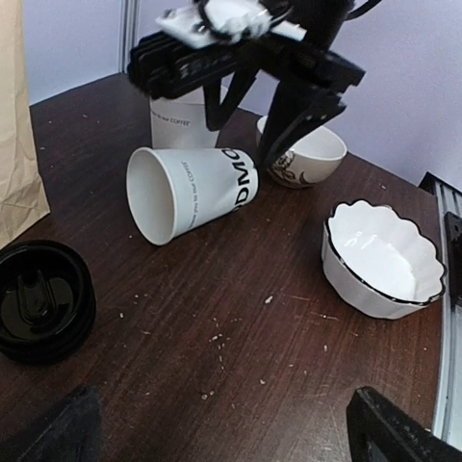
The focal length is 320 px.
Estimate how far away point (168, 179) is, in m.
0.253
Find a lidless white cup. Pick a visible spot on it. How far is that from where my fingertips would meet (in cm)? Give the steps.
Where the fingertips would meet: pixel (225, 408), depth ≈ 9.3 cm
Lidless white cup: pixel (180, 190), depth ≈ 25.9 cm
Forward = object depth − fingertip depth = 25.9 − 9.3 = 16.6 cm
Right of the fingertips ≈ -3.5 cm
Down from the fingertips ≈ -9.4 cm
Total distance = √(forward² + right² + down²) = √(16.6² + (-3.5)² + (-9.4)²) = 19.4 cm
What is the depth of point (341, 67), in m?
0.166
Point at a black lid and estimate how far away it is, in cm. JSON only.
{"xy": [33, 297], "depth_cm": 20.6}
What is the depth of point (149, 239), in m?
0.299
